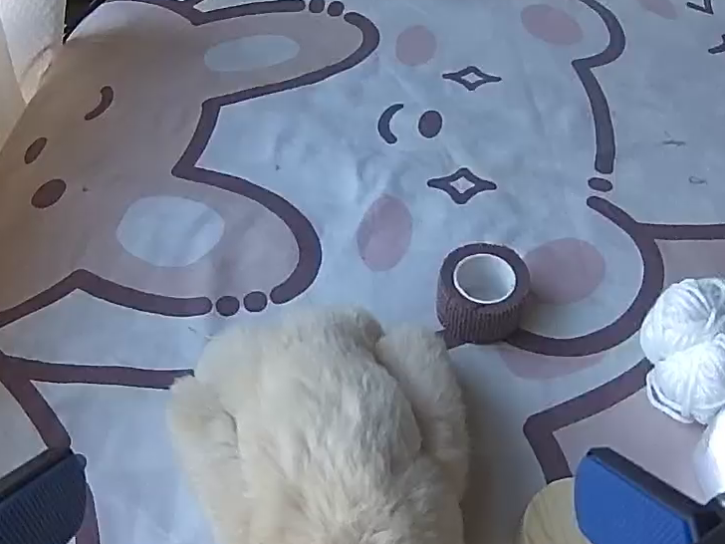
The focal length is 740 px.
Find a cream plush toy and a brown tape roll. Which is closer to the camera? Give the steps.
Cream plush toy: at (333, 472), depth ≈ 24.5 cm
Brown tape roll: at (484, 290), depth ≈ 35.2 cm
Compare the depths: 24.5 < 35.2
Closer to the camera: cream plush toy
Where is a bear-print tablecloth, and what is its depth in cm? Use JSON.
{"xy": [532, 114], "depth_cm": 45.4}
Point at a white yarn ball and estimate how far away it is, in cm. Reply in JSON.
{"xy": [703, 348], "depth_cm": 30.0}
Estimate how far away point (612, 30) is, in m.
0.51
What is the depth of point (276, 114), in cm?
46.7
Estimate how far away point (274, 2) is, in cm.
54.4
